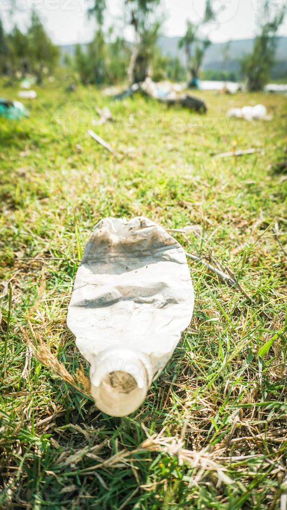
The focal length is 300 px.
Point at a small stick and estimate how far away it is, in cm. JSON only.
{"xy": [213, 269], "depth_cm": 28.7}
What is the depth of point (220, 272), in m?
0.285
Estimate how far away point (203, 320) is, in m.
0.257
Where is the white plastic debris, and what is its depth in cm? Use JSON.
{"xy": [129, 309], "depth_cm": 23.3}
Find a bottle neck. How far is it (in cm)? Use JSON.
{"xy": [119, 381], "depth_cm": 19.8}
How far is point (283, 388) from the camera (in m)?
0.222
